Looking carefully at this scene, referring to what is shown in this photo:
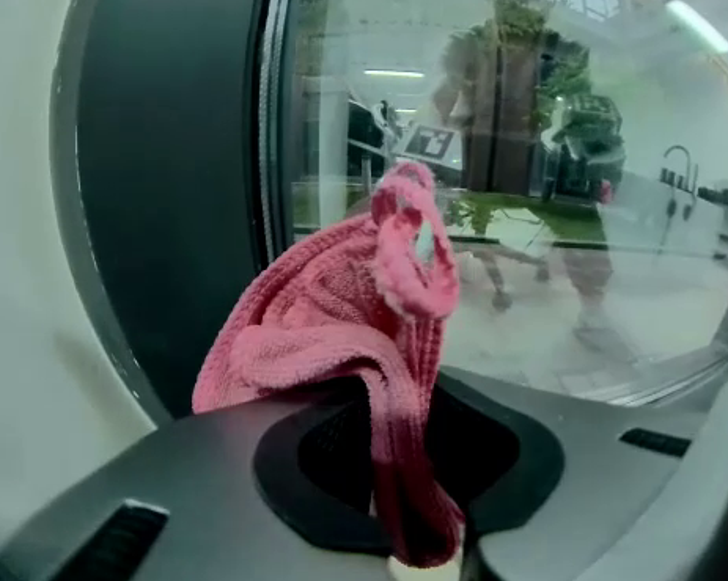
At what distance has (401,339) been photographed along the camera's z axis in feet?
0.272

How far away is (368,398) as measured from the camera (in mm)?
80

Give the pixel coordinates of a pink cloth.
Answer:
(351,325)

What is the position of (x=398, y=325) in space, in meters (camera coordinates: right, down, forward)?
(0.012, 0.013, 0.083)

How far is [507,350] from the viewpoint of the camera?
25.14 inches

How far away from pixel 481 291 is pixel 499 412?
875 mm

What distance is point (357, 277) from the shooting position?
3.39 inches

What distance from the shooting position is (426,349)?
8.3cm

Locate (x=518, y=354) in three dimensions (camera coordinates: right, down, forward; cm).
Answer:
(45.1, 20.6, 62.2)

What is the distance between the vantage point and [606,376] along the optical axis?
47.4 centimetres

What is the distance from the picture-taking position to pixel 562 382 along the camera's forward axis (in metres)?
0.509

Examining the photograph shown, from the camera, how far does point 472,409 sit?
2.60 inches
